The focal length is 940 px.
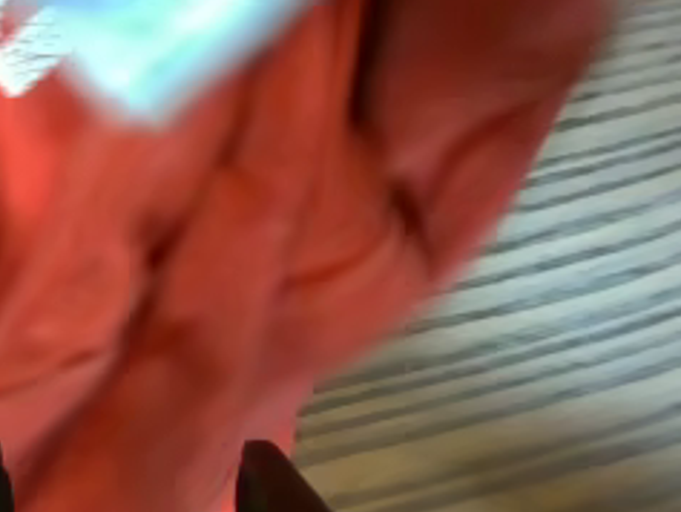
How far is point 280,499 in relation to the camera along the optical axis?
8.2cm

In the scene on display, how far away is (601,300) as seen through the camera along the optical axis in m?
0.258

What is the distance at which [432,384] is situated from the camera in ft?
0.806

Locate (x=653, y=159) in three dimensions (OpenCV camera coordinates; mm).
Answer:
(75, -24, 249)

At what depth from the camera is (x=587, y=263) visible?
25.2 cm

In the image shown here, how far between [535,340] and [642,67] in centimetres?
7.1

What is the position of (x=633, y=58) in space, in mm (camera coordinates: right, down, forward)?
(67, -47, 236)

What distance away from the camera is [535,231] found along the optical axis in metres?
0.242

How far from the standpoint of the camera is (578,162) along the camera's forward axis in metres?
0.240

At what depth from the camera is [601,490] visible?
28.2cm

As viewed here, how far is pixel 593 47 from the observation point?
22.9cm

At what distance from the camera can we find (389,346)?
0.235 metres

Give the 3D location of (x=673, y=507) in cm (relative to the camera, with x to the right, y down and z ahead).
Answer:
(9.0, 6.9, 29.5)

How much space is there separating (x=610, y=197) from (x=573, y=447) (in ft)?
0.228
